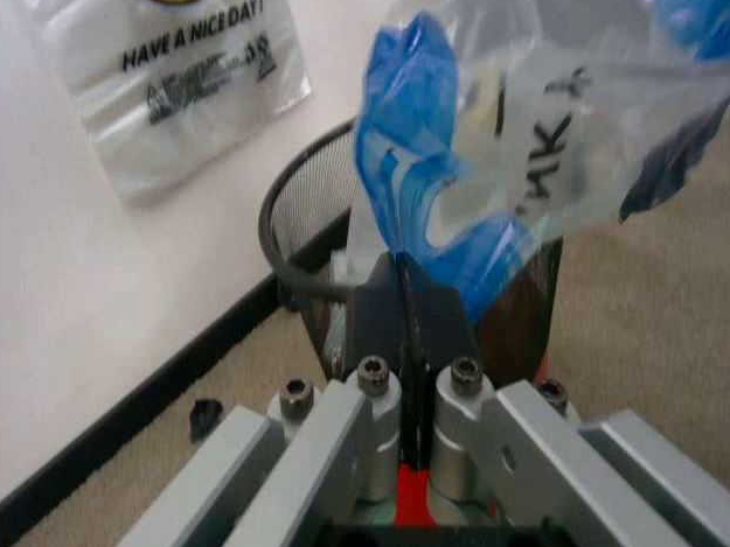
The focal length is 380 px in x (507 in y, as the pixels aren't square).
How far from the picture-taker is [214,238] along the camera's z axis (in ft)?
1.851

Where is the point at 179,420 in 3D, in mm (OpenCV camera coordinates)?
(-270, 161, 545)

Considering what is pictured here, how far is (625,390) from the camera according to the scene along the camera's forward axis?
419mm

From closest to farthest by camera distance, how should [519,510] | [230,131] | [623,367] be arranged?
[519,510] → [623,367] → [230,131]

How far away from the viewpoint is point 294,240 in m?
0.331

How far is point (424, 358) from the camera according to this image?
0.301 ft

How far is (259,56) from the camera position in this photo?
21.00 inches

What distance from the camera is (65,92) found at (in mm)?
412

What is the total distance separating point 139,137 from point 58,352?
22.6 cm

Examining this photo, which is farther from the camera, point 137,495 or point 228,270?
point 228,270

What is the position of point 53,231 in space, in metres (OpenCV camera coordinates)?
(-0.364, -0.037, 0.435)

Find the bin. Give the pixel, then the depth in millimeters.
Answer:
(298, 215), 337 millimeters

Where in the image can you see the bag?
(436, 215)

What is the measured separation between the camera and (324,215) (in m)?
0.370

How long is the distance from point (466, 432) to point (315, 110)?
0.608 metres

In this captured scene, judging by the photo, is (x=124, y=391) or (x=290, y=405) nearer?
(x=290, y=405)

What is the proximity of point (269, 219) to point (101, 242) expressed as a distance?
12.38 inches

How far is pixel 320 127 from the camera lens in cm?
64.8

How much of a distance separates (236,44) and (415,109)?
1.522 feet
